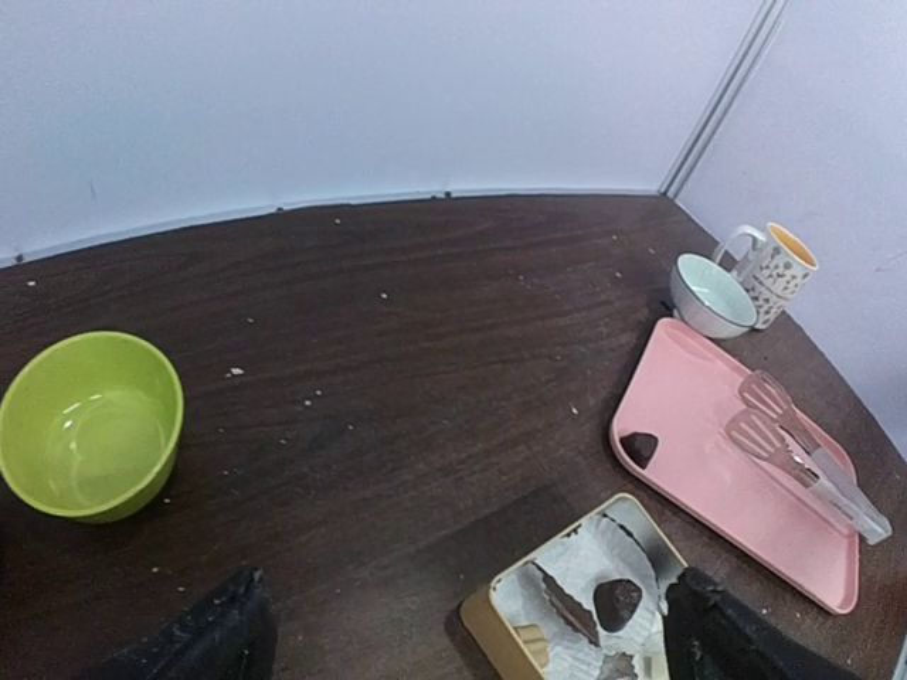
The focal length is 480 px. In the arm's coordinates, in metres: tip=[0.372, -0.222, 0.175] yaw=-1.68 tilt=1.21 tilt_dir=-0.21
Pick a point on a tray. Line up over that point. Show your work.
Tray: pixel (682, 397)
Spot straight below the gripper: (380, 671)
Offset right in the image ~ 0.251 m
Offset up in the image ~ 0.236 m
Image right, in the arm's axes = (cos(yaw), sin(yaw)) = (cos(-1.68), sin(-1.68)) = (-0.109, -0.994)
Image up, in the arm's axes = (-sin(yaw), cos(yaw)) = (0.994, -0.109)
Move = offset right * image right + offset up * image up = 0.251 * (-0.109, -0.994) + 0.236 * (0.994, -0.109) = (0.207, -0.275) m
Target = tip + move = (0.372, -0.222) + (0.207, -0.275) = (0.579, -0.497) m
Distance to move = sqrt(0.207**2 + (-0.275)**2) = 0.344 m
Lined up to begin with (within 0.02 m)? 0.344 >= 0.02, so no
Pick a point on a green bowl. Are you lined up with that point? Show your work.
Green bowl: pixel (92, 410)
Spot straight below the gripper: (380, 671)
Offset right in the image ~ -0.199 m
Offset up in the image ~ 0.105 m
Image right, in the arm's axes = (cos(yaw), sin(yaw)) = (cos(-1.68), sin(-1.68)) = (-0.109, -0.994)
Image up, in the arm's axes = (-sin(yaw), cos(yaw)) = (0.994, -0.109)
Move = offset right * image right + offset up * image up = -0.199 * (-0.109, -0.994) + 0.105 * (0.994, -0.109) = (0.126, 0.186) m
Target = tip + move = (0.372, -0.222) + (0.126, 0.186) = (0.498, -0.036) m
Distance to move = sqrt(0.126**2 + 0.186**2) = 0.225 m
Lined up (within 0.02 m)? 0.225 >= 0.02, so no
